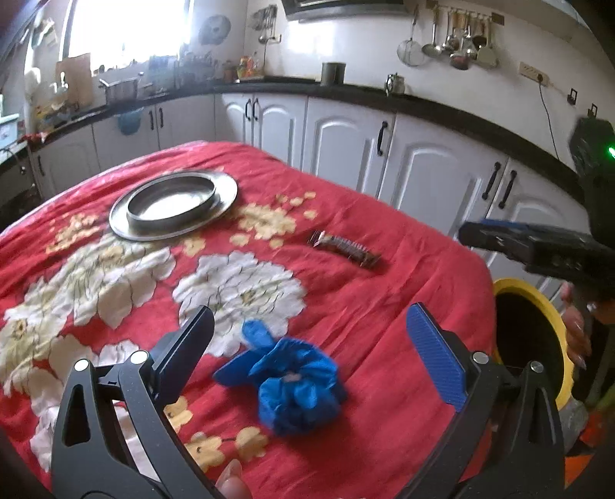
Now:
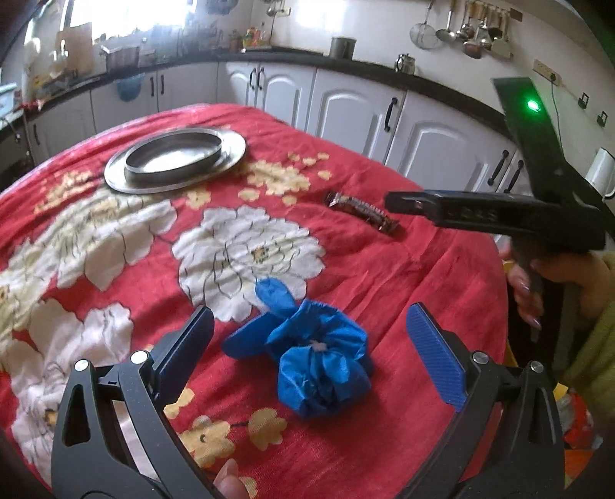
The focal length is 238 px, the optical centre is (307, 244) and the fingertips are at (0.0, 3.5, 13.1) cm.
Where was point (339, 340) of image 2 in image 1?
[311, 371]
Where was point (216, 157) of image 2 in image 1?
[210, 203]
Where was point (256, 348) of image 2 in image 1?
[241, 379]
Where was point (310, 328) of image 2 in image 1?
[286, 362]
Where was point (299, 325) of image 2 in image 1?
[276, 360]
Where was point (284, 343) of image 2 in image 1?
[264, 374]
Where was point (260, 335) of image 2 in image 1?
[245, 368]
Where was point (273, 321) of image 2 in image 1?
[255, 357]
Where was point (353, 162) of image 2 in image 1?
[339, 198]
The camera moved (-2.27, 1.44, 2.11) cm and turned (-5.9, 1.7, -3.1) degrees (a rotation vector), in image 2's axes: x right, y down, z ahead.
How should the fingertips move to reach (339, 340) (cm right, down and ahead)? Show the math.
Match in image 1: (311, 371)
Lens distortion: large, but it has little effect on this depth
Without the rotation = (311, 371) rotated by (5.9, -1.7, 3.1) degrees = (298, 341)
Parallax in x = 298 - 339 = -41 px
Pixels from centre = 298 - 307 = -9 px
Depth = (focal length * move right - pixels from centre * move ahead) / parallax = (238 * (-2.27) - (-9) * 2.11) / (-41) = (-540.26 - (-18.99)) / (-41) = -521.27 / (-41) = 12.7 cm
Right of the camera ≈ 1.8 cm
Down from the camera ≈ 5.5 cm
Offset = (right, down, depth) - fingertips = (1.8, 5.5, 12.7) - (0.0, 3.5, 13.1) = (1.8, 2.0, -0.4) cm
If I closed now, would that point be between the fingertips? no
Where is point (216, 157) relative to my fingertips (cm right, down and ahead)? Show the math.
Match in image 1: (210, 203)
Lens distortion: too large to triangulate
Estimated depth ≈ 25.0 cm
Right of the camera ≈ -10.6 cm
Down from the camera ≈ -10.2 cm
Offset = (right, down, depth) - fingertips = (-10.6, -10.2, 25.0) - (0.0, 3.5, 13.1) = (-10.6, -13.7, 11.9) cm
If I closed now, would that point be between the fingertips? no
